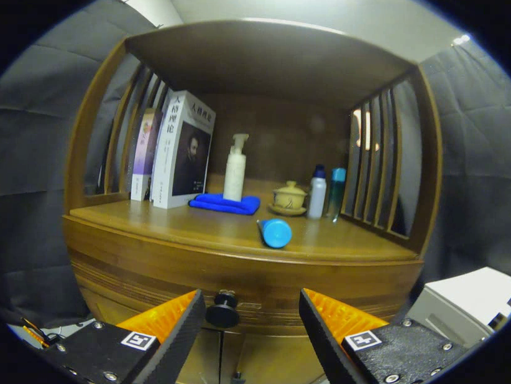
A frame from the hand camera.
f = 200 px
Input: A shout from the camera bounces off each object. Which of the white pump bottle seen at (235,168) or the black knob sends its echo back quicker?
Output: The black knob.
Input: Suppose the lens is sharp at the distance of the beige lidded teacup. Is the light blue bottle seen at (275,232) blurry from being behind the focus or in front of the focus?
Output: In front of the focus.
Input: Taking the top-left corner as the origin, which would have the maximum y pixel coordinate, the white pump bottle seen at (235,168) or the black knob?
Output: The black knob.
